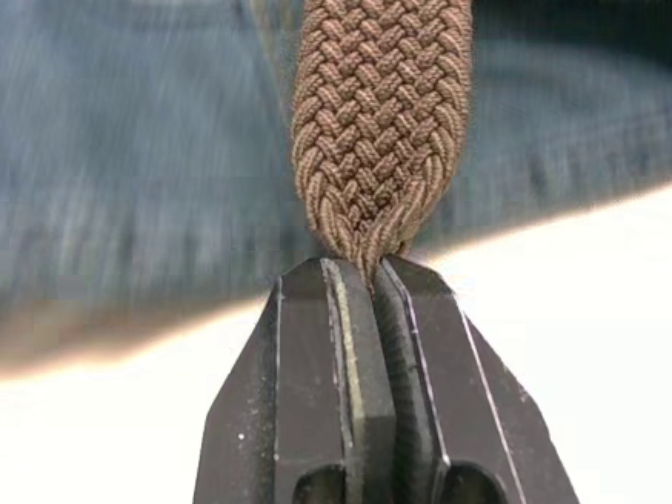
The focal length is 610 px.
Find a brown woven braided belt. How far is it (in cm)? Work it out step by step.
Location: (382, 82)
Opposite edges: (297, 75), (467, 84)
Size in pixels = √((467 − 297)² + (84 − 75)²) = 170 px
True size ≈ 2.8 cm
Distance from the camera = focal length × true size ÷ size in pixels = 610 × 2.8 ÷ 170 = 10.0 cm
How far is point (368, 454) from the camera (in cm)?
6.2
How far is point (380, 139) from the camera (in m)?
0.095
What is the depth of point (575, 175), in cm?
16.0
